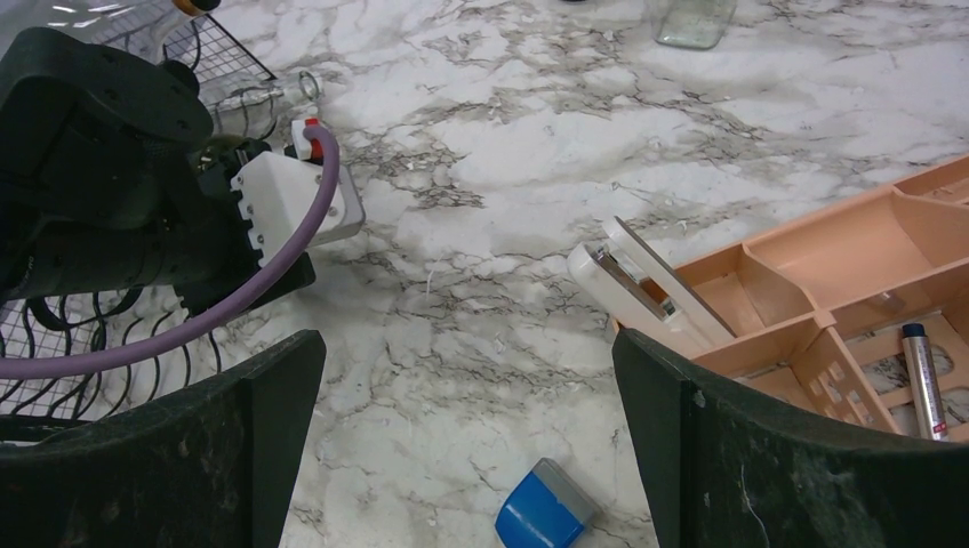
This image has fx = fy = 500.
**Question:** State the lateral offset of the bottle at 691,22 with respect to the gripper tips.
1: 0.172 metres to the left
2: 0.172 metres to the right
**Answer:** 2: 0.172 metres to the right

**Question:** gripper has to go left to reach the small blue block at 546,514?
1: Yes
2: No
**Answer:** 2: No

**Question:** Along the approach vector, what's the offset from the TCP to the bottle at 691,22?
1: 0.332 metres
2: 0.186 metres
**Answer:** 1: 0.332 metres

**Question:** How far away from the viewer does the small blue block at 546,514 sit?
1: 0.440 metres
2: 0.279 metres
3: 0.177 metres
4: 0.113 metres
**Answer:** 2: 0.279 metres

